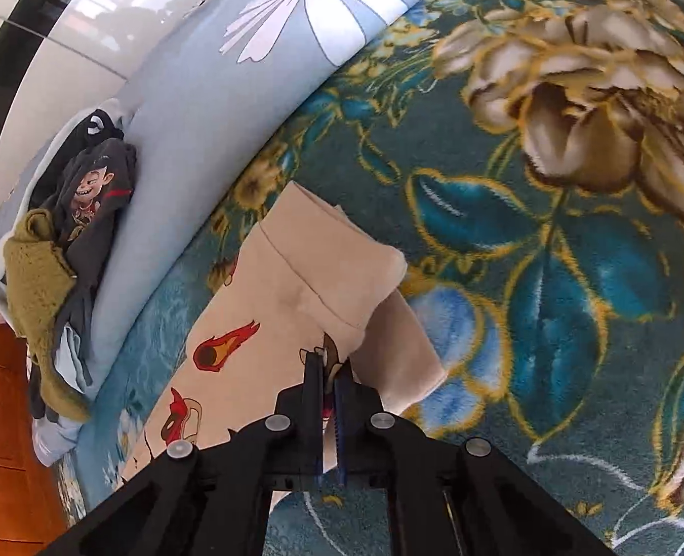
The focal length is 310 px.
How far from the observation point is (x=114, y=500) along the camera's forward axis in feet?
0.139

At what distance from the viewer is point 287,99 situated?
0.185 meters

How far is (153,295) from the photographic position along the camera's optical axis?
25.3 centimetres

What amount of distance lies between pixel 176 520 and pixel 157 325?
23.4 cm

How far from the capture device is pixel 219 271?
0.203 meters

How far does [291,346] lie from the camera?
0.457ft

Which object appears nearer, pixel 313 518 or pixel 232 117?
pixel 313 518

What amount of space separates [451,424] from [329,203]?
12.2 centimetres

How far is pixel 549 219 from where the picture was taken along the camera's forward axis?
10.0 cm

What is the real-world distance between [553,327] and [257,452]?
0.339ft

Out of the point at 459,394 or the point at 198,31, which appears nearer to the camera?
the point at 459,394

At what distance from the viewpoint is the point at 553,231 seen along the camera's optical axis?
9.9 cm

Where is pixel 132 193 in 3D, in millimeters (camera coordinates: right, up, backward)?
(-195, 80, -234)

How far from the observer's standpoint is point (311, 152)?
181mm

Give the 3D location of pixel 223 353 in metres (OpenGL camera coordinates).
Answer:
(-0.068, -0.044, -0.165)

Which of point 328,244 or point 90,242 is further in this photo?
point 90,242

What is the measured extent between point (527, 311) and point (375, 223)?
7.9 centimetres

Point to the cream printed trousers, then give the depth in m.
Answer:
[271,318], 0.151 m
